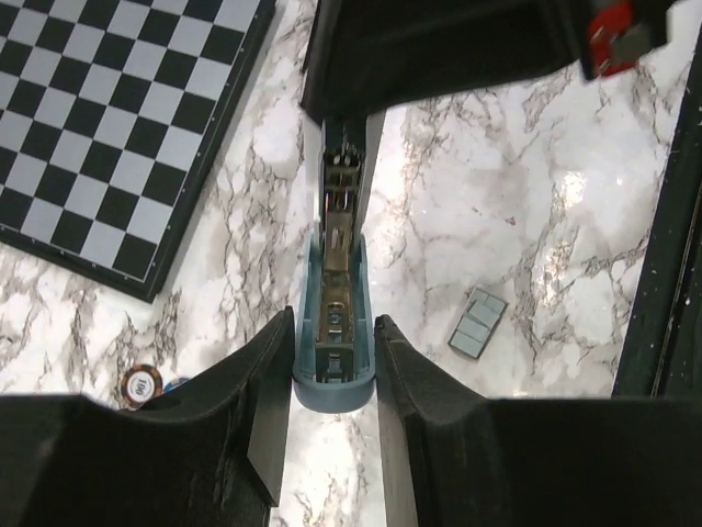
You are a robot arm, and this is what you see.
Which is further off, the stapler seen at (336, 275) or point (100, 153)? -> point (100, 153)
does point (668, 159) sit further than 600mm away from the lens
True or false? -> false
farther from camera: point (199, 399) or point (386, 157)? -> point (386, 157)
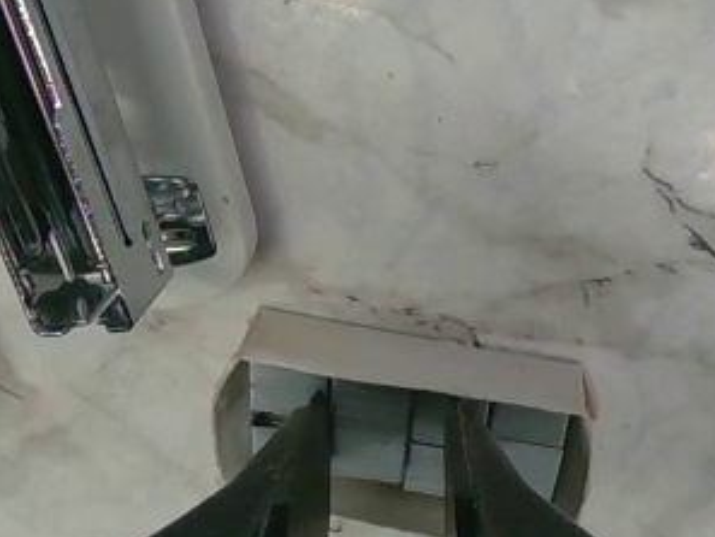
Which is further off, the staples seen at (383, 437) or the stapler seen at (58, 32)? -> the staples
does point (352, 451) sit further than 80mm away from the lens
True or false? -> true
